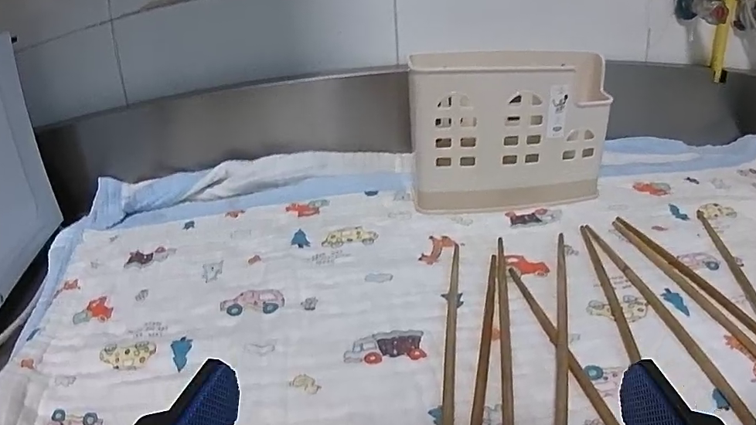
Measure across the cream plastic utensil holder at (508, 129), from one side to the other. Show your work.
True span ≈ 15.5 cm
Edges: (509, 52), (514, 208)
Span in pixels = sqrt((514 - 509)^2 + (208 - 52)^2) = 156 px
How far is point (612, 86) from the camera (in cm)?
55.4
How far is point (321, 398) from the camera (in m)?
0.28
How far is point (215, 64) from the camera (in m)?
0.47
